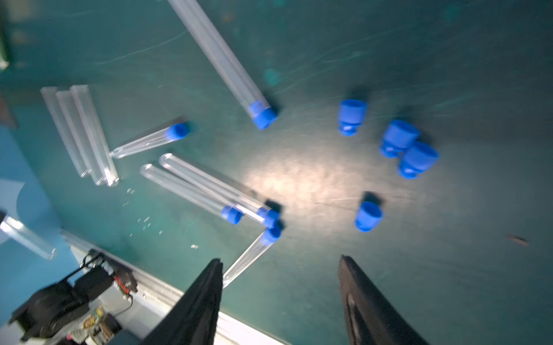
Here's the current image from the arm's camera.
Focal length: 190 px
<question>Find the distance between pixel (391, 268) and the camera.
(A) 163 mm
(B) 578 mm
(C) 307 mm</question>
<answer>A</answer>
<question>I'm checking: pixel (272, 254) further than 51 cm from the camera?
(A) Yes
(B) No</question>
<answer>B</answer>
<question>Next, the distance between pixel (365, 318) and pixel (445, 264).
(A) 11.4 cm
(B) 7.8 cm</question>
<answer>A</answer>
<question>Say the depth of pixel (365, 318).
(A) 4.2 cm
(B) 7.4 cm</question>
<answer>B</answer>
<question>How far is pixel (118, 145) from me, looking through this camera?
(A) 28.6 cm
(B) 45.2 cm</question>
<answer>A</answer>
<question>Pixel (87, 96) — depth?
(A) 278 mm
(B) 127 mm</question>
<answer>A</answer>
